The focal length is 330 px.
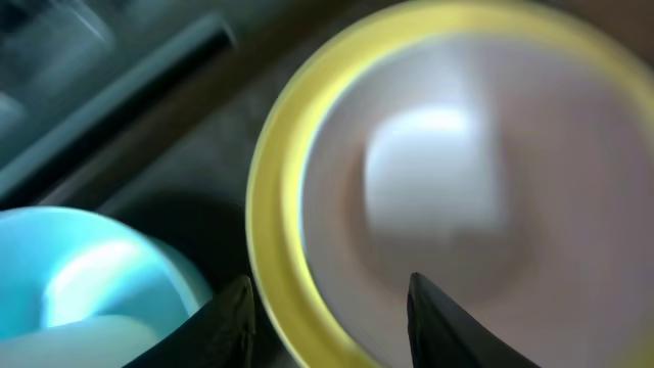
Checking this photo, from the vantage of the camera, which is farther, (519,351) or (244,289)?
(519,351)

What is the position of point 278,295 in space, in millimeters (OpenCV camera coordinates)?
(-19, 47, 136)

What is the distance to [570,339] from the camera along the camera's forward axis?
141 millimetres

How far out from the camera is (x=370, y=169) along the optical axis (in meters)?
0.148

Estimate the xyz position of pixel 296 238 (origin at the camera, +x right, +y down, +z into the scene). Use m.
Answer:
(-0.012, 0.024, 0.144)

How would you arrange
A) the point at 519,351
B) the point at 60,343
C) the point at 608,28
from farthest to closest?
the point at 608,28 > the point at 519,351 > the point at 60,343

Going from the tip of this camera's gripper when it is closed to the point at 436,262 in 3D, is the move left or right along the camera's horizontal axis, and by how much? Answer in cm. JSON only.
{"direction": "right", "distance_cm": 5.1}

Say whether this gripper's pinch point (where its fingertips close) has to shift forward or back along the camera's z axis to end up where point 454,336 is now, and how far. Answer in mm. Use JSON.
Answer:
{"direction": "back", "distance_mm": 33}

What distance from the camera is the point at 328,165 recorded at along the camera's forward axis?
5.89 inches

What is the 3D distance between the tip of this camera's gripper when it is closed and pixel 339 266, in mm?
55

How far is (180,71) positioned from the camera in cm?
14.6

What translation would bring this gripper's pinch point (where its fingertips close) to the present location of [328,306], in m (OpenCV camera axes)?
(0.002, 0.019, 0.050)

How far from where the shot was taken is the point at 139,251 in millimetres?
146

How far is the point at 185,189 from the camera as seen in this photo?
156mm

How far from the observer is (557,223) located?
0.488 feet

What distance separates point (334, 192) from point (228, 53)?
81 mm

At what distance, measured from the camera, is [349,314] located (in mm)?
146

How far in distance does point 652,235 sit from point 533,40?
3.73 inches

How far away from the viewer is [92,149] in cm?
14.7

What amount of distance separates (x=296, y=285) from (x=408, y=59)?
11.1cm

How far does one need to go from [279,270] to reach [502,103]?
12.0cm

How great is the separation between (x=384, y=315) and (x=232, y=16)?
14.6 cm

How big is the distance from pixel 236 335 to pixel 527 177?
0.139 m

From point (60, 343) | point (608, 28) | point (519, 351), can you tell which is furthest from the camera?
point (608, 28)

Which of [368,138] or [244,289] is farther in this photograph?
[368,138]

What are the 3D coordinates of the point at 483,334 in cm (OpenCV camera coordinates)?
(2.9, 2.7, 5.9)

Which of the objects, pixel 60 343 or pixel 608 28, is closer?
pixel 60 343
